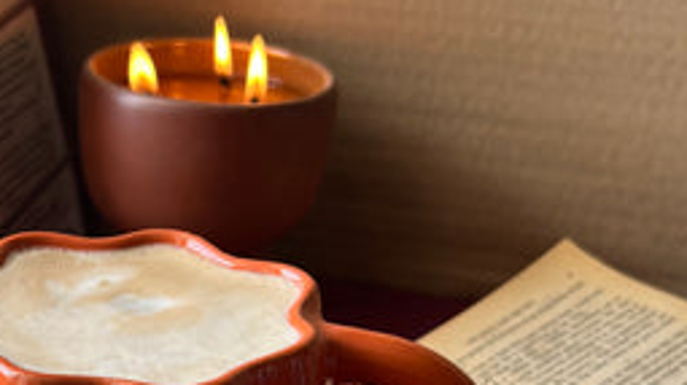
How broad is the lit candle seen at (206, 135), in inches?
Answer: Approximately 3 in.
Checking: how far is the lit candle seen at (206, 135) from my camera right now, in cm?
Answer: Approximately 63 cm.
